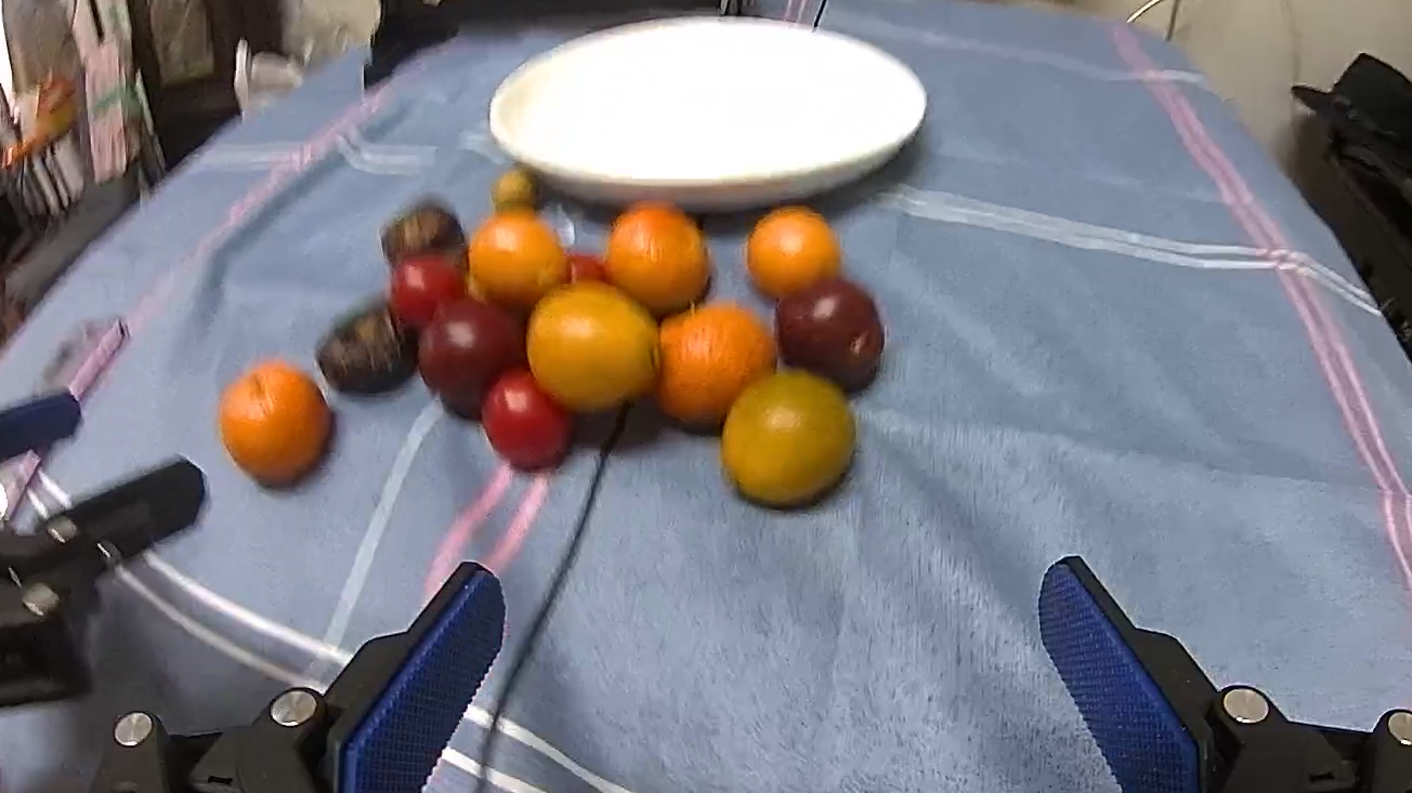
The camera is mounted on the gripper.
With the gripper fingers opening to 9 centimeters, is the yellow-green citrus too wide to fit between them? Write 1 for yes and 0 for no. 0
would the yellow-green citrus travel farther from the camera or closer to it on its way to the empty white plate @ column 709, row 110? Farther
Assuming the empty white plate @ column 709, row 110 stays put, should the yellow-green citrus be carried down or up in the picture to reach it? Up
